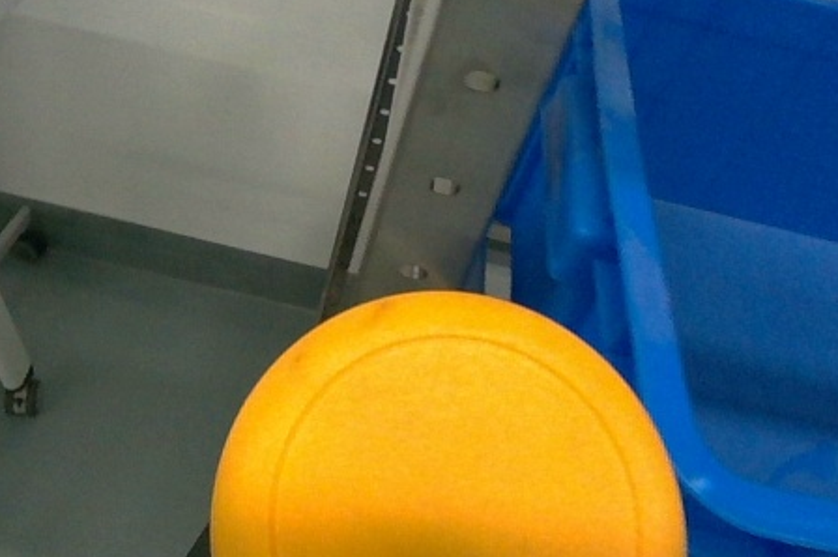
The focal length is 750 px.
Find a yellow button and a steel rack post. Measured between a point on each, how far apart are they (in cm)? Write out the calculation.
Yellow button: pixel (449, 501), depth ≈ 6.3 cm
Steel rack post: pixel (491, 53), depth ≈ 27.9 cm
Gap in the image plane ≈ 11.4 cm
Depth gap = 27.9 − 6.3 = 21.6 cm
Distance = √(gap in the image plane² + depth gap²) = √(11.4² + 21.6²) = 24.4 cm
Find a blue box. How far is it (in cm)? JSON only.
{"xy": [771, 277], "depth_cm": 49.4}
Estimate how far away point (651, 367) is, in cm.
21.2
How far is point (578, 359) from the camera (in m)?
0.066
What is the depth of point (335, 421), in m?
0.066
